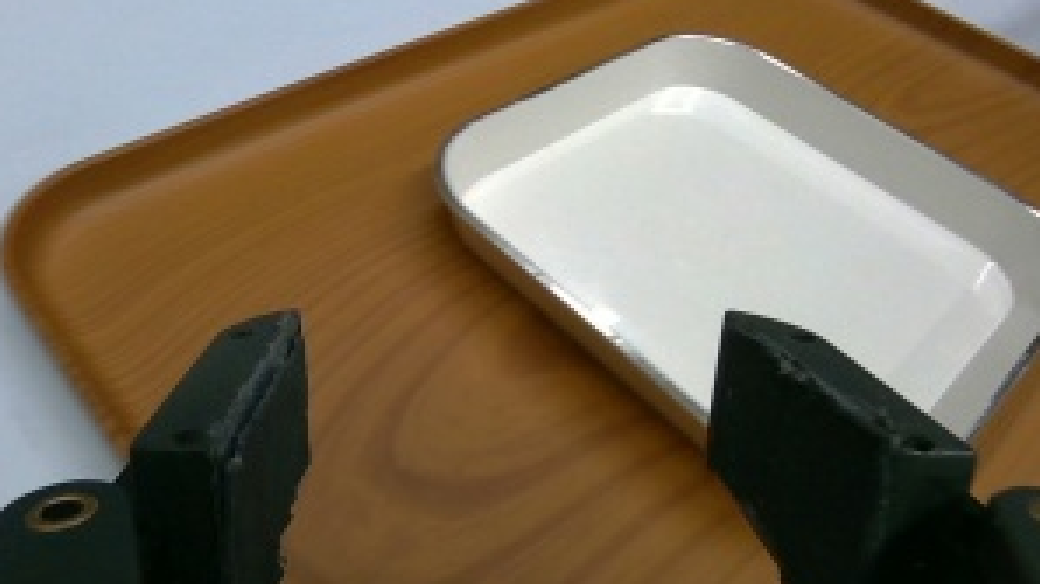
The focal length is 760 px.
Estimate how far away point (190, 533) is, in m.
0.070
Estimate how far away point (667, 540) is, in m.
0.175
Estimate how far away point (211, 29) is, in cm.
29.9
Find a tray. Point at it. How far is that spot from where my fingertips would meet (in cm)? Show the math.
Where the fingertips would meet: pixel (509, 369), depth ~ 11.4 cm
Tray: pixel (677, 190), depth ~ 25.6 cm
Ahead = object depth - fingertip depth = 25.6 - 11.4 = 14.2 cm
Right of the fingertips ~ 6.9 cm
Down from the fingertips ~ -5.1 cm
Total distance = sqrt(ahead**2 + right**2 + down**2) = sqrt(14.2**2 + 6.9**2 + (-5.1)**2) = 16.6 cm
